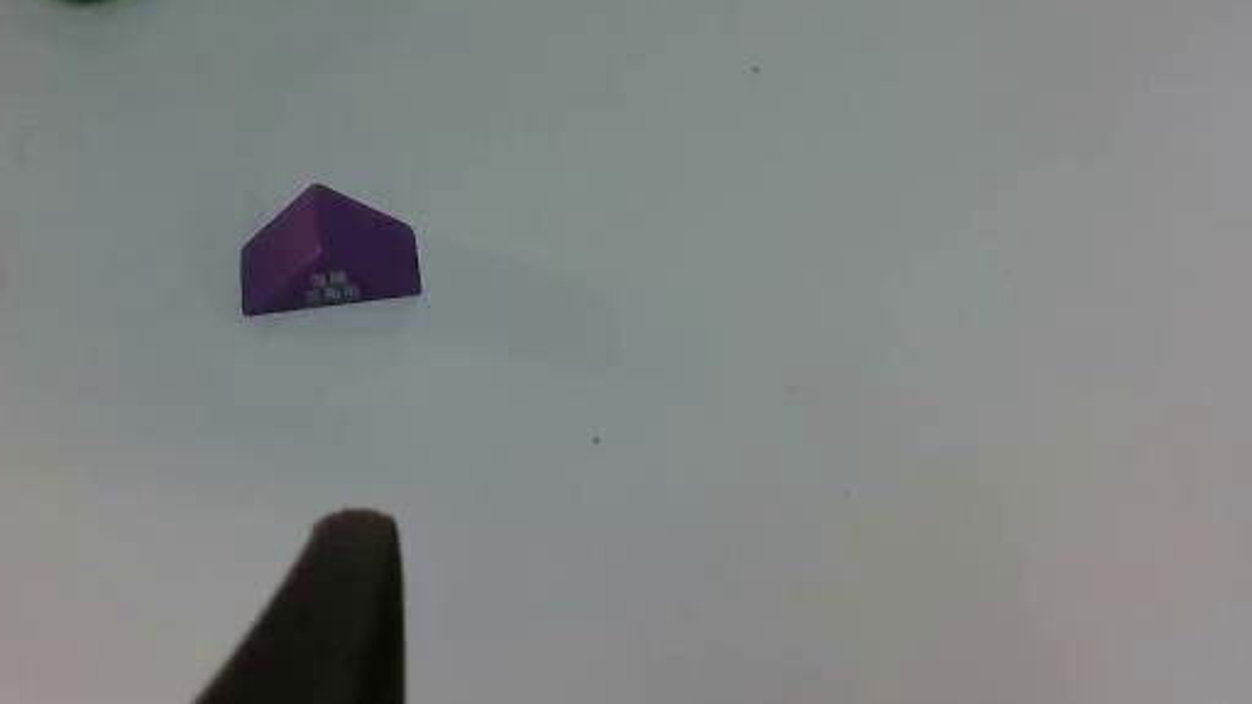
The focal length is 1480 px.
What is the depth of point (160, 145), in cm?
53.3
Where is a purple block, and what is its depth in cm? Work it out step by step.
Position in the image: (331, 250)
Endpoints: (243, 256), (413, 234)
Size in the image = √((413 - 243)² + (256 - 234)²) = 171 px
Real size ≈ 5.6 cm
Distance = focal length · real size / size in the image = 1480 · 5.6 / 171 = 48.5 cm
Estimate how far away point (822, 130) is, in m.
0.525
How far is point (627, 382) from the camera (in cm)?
46.1
